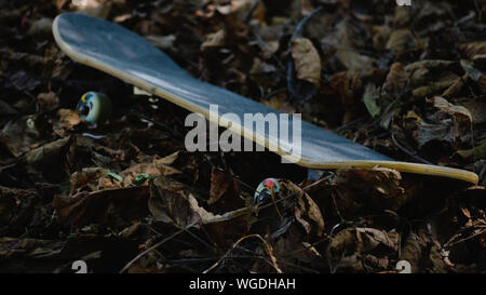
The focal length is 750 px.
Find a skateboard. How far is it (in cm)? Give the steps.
Position in the image: (202, 94)
Opposite edges: (53, 29), (474, 182)
Apparent size = √((474 − 53)² + (182 − 29)²) = 448 px
Real size ≈ 72.4 cm
Depth = focal length × real size ÷ apparent size = 750 × 72.4 ÷ 448 = 121.2 cm
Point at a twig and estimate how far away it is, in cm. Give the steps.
Position in the image: (289, 47)
Opposite edges: (289, 98), (319, 7)
Apparent size = √((319 − 289)² + (98 − 7)²) = 96 px
Real size ≈ 17.0 cm
Depth = focal length × real size ÷ apparent size = 750 × 17.0 ÷ 96 = 132.8 cm
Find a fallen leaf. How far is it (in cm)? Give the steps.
Position in the image: (306, 61)
Opposite edges: (298, 38), (315, 84)
Apparent size = √((315 − 298)² + (84 − 38)²) = 49 px
Real size ≈ 8.7 cm
Depth = focal length × real size ÷ apparent size = 750 × 8.7 ÷ 49 = 133.2 cm
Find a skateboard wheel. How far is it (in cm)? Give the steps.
Position in the image: (94, 107)
Opposite edges: (78, 104), (111, 110)
Apparent size = √((111 − 78)² + (110 − 104)²) = 34 px
Real size ≈ 5.5 cm
Depth = focal length × real size ÷ apparent size = 750 × 5.5 ÷ 34 = 121.3 cm
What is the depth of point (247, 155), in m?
1.09
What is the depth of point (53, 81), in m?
1.31
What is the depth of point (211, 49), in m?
1.42
